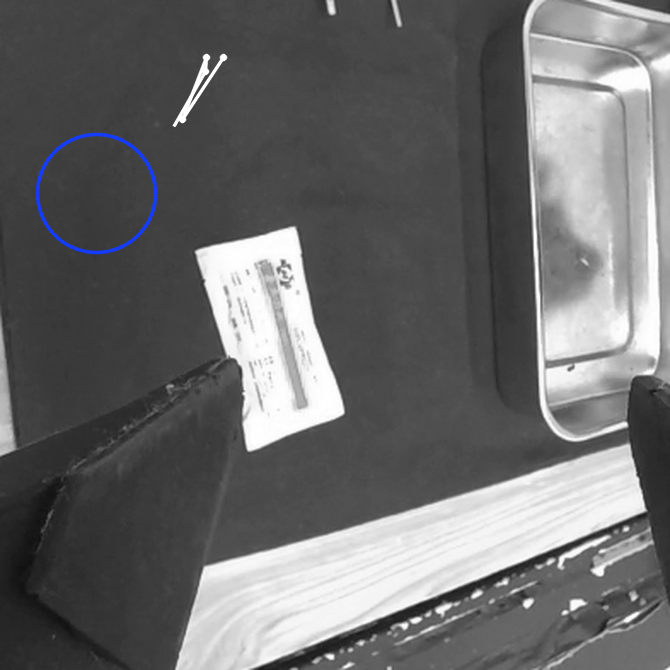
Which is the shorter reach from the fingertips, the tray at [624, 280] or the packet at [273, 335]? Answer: The packet.
